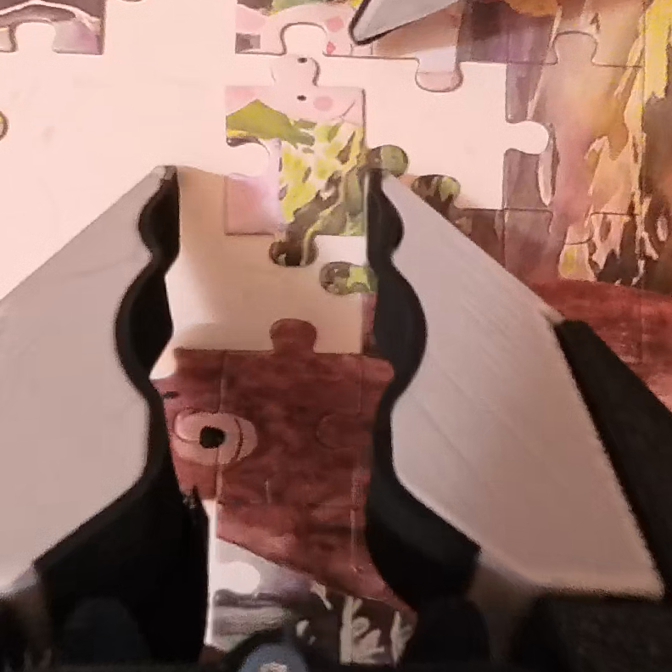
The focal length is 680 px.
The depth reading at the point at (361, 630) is 16 centimetres.
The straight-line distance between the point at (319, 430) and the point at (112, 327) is 8 centimetres.
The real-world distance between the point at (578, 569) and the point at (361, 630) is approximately 11 centimetres.
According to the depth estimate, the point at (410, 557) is 8 centimetres from the camera.
